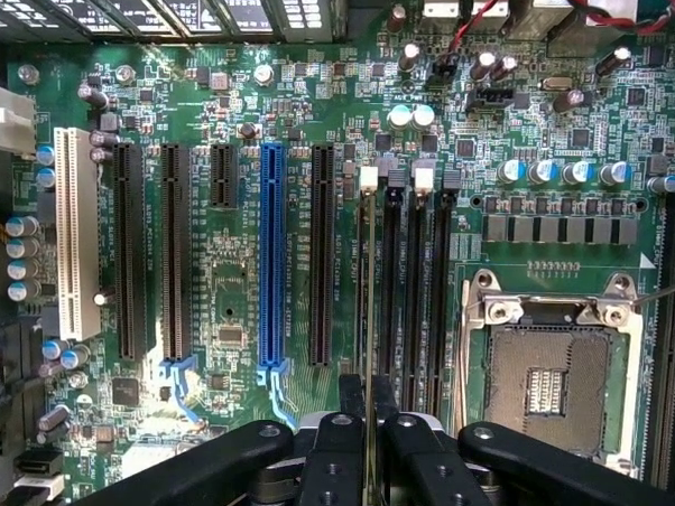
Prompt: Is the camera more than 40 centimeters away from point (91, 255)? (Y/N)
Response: N

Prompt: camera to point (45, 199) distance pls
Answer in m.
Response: Around 0.180 meters

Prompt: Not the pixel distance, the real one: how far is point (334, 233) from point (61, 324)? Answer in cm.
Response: Around 11.6 centimeters

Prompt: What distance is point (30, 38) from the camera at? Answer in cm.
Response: Around 17.7 centimeters

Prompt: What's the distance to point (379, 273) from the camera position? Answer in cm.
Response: Around 18.3 centimeters

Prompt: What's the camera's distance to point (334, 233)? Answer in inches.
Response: Around 7.2 inches

